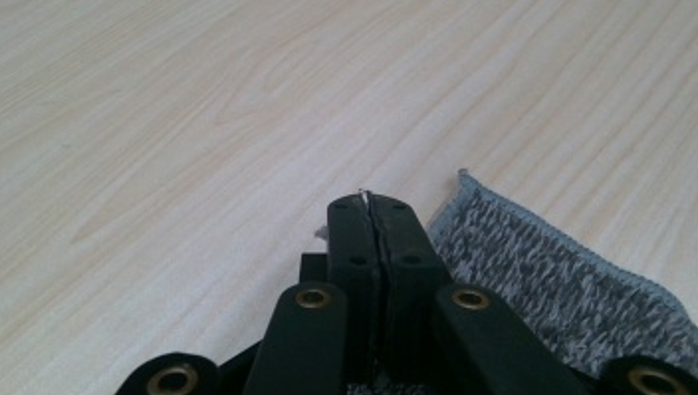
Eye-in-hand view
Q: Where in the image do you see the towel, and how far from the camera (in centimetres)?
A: (564,290), 14 cm
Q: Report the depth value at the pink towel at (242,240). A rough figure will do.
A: no pink towel in view
